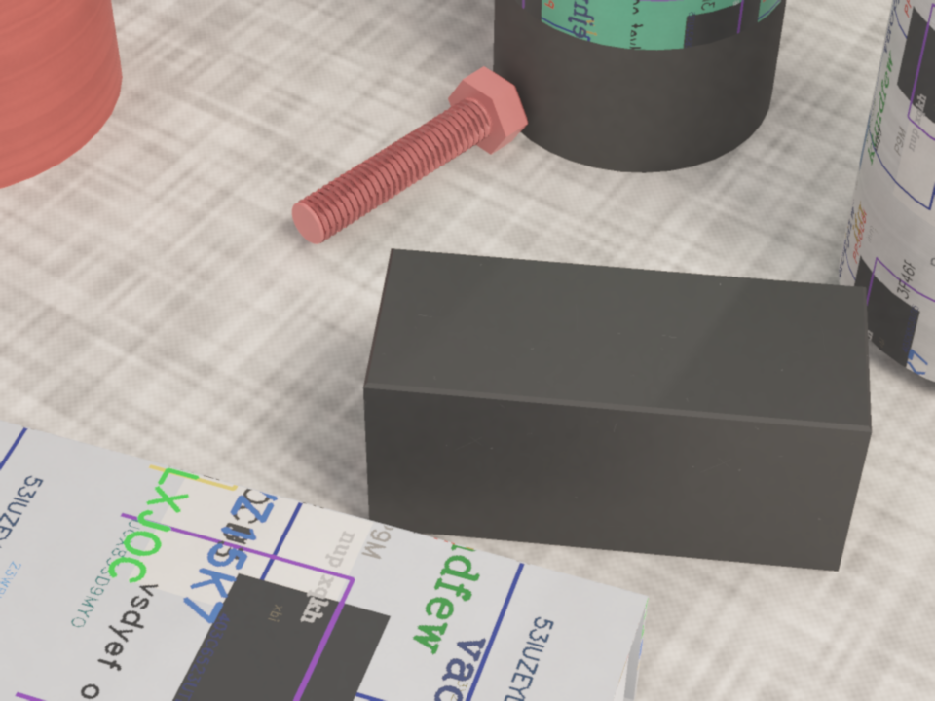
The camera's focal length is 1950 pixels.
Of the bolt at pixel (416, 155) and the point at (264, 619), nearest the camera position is the point at (264, 619).
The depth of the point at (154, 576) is fifteen inches.
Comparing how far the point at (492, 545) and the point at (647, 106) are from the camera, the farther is the point at (647, 106).
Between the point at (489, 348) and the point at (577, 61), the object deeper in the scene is the point at (577, 61).
